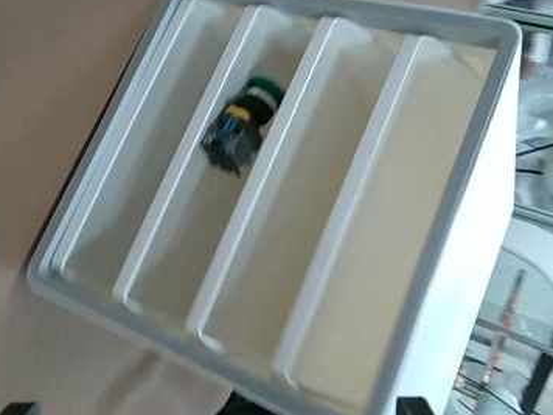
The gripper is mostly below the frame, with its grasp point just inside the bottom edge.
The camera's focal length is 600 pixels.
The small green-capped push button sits 12.6 in from the gripper's fingertips.
